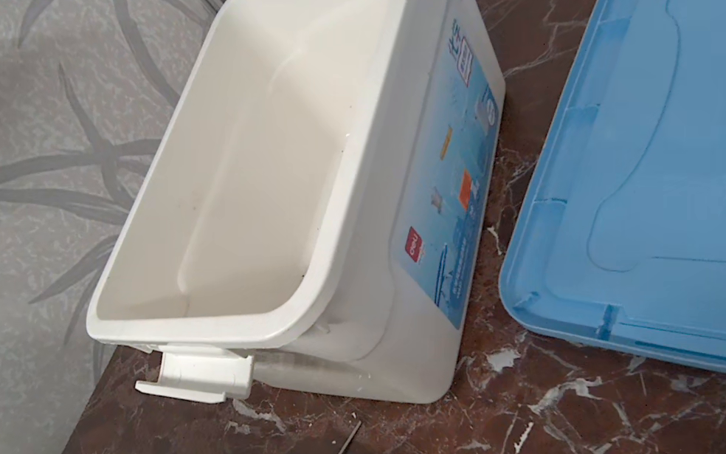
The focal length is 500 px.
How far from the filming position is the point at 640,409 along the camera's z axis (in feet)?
0.902

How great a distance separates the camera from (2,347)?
2.043 ft

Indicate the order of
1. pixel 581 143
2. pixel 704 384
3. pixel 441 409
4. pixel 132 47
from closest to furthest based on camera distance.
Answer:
pixel 704 384 → pixel 441 409 → pixel 581 143 → pixel 132 47

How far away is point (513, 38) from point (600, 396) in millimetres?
323

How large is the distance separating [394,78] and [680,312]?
0.195 metres

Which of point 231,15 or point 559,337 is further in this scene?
point 231,15

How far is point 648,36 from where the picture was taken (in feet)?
1.311

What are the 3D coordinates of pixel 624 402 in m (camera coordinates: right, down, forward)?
(0.144, 0.093, 0.281)

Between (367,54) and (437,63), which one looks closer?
(437,63)

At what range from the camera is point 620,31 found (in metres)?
0.416

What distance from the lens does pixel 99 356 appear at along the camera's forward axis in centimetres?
71.3

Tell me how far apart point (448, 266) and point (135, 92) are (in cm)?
60.8

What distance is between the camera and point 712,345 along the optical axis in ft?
0.881

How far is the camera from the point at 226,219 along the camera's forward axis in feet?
1.436

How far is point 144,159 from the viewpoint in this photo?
75.9 centimetres

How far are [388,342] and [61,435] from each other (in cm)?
65.8

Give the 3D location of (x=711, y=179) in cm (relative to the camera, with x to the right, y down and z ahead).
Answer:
(19.9, -2.2, 31.8)

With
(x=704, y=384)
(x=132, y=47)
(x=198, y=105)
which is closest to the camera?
(x=704, y=384)

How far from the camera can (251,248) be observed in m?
0.454

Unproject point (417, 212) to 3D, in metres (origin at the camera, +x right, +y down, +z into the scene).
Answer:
(0.031, -0.006, 0.304)

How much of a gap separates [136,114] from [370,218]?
0.621 meters

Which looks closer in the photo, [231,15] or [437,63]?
[437,63]

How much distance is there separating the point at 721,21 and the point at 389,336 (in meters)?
0.297
